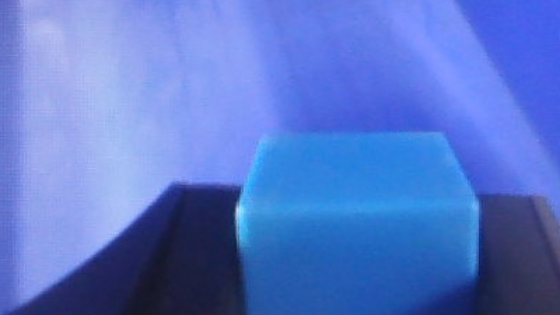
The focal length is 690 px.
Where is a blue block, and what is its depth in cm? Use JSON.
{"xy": [359, 223], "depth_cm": 9.1}
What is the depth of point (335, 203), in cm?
9.2
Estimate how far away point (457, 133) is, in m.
0.365
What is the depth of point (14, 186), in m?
0.329
